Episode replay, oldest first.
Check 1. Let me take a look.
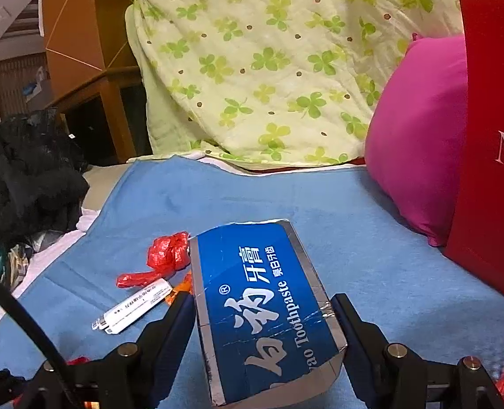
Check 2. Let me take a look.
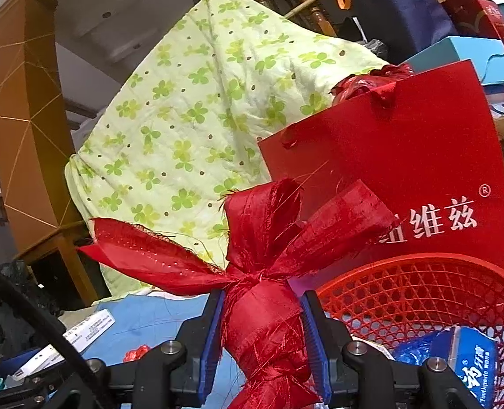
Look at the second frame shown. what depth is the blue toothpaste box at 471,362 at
About 0.139 metres.

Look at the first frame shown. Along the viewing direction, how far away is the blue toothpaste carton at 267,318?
It's 0.094 metres away.

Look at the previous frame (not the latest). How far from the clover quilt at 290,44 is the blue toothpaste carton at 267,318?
0.961 metres or so.

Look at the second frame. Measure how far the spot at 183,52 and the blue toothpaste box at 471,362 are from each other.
~1.469 metres

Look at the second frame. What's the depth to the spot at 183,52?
Depth: 1.177 metres.

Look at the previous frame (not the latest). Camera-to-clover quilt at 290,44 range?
About 0.829 metres.

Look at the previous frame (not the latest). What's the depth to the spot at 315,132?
It's about 0.803 metres away.

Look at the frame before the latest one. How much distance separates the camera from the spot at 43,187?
Close to 0.565 metres.

